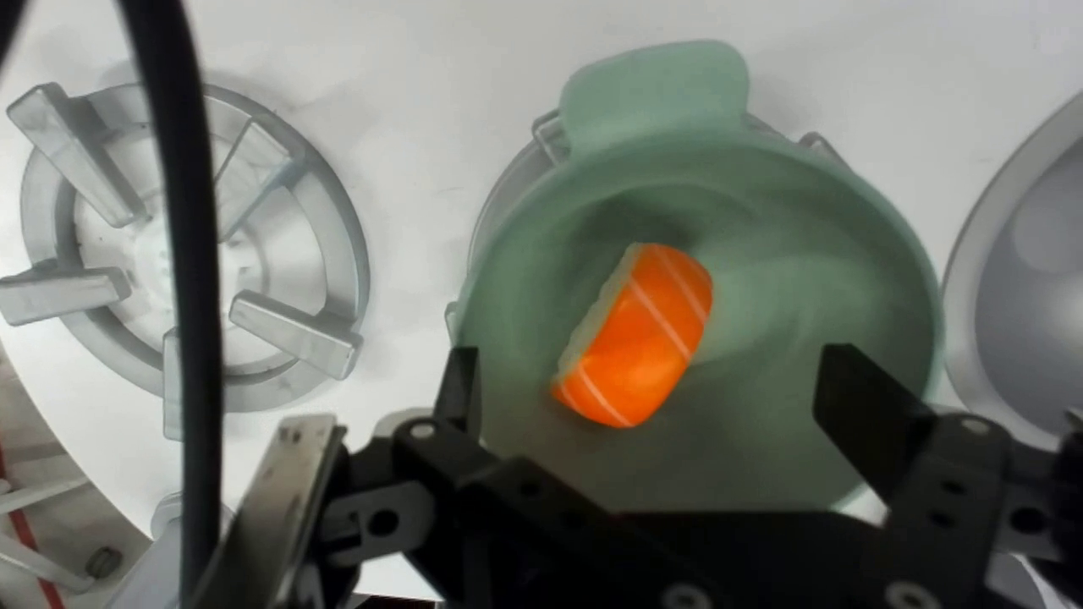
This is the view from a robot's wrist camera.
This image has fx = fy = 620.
depth reading for the tab handle at (x=656, y=97) (inches)	5
the sink at (x=1032, y=279) range from camera (inches)	9
